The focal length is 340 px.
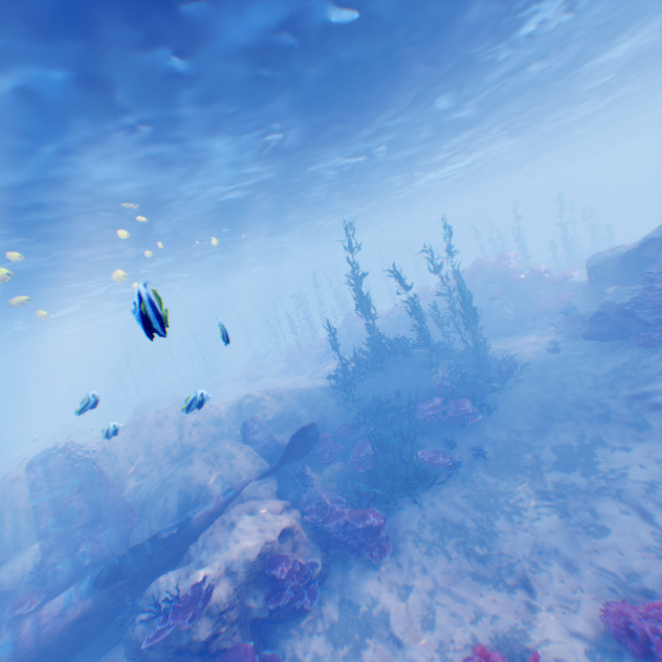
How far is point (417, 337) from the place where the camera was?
53.7 ft

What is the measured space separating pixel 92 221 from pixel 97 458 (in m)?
10.8

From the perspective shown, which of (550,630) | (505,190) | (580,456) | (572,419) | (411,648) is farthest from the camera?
(505,190)

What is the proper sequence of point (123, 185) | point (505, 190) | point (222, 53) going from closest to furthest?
1. point (222, 53)
2. point (123, 185)
3. point (505, 190)

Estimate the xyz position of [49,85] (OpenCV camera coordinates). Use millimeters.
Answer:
(-6477, -5656, 7698)

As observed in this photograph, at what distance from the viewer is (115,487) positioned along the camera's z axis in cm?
1223

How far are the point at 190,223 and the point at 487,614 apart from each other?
2189cm

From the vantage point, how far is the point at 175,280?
123 ft

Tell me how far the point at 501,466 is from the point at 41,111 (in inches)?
636

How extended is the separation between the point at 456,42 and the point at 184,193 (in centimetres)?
1251

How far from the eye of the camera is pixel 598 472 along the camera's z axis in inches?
353

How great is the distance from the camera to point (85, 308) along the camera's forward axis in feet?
117

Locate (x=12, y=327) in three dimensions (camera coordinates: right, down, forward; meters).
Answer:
(-30.99, -0.36, 32.46)

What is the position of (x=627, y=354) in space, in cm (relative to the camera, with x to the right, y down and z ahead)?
(995, 79, 1126)

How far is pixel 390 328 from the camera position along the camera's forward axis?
26515 mm

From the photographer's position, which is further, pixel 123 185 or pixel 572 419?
pixel 123 185

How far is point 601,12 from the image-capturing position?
12736 mm

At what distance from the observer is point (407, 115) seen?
1591 cm

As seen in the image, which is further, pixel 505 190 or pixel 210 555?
pixel 505 190

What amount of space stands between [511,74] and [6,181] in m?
20.4

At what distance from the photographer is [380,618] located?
8.23m

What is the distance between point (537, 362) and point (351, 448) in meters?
8.99

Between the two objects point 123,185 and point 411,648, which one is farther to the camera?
point 123,185
